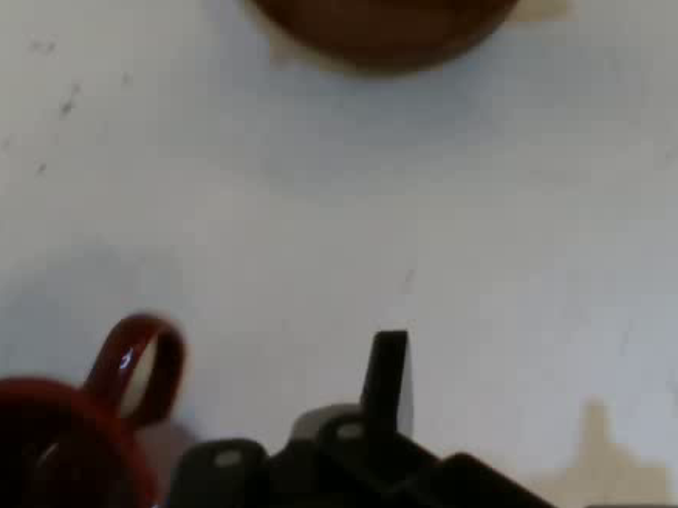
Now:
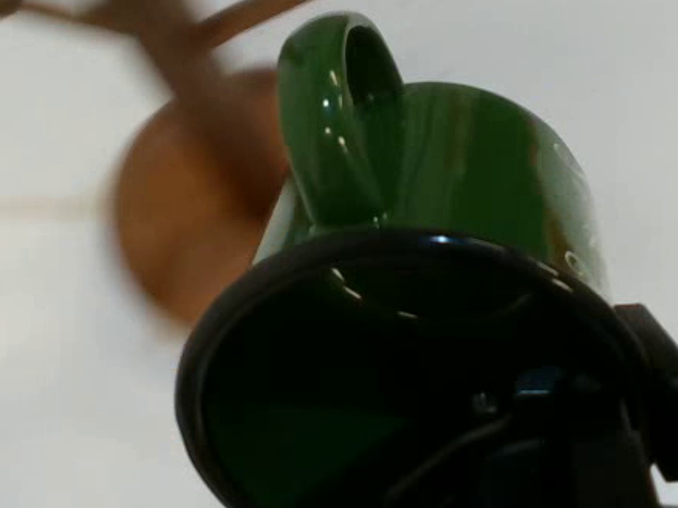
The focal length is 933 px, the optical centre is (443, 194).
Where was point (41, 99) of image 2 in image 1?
out of view
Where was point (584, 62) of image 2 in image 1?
out of view
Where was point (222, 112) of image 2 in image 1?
out of view
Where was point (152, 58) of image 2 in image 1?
out of view
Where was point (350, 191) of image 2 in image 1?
moved
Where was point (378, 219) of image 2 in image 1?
moved
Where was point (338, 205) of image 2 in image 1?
moved
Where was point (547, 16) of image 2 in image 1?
out of view
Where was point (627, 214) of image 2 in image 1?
out of view
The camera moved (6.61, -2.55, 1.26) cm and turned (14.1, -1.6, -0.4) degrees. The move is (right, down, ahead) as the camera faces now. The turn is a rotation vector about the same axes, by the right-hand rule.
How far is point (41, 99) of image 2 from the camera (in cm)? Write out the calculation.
In image 1: out of view, so can't triangulate
Estimated depth: about 48.3 cm
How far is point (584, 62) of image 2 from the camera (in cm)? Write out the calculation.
In image 1: out of view, so can't triangulate
Estimated depth: about 46.3 cm
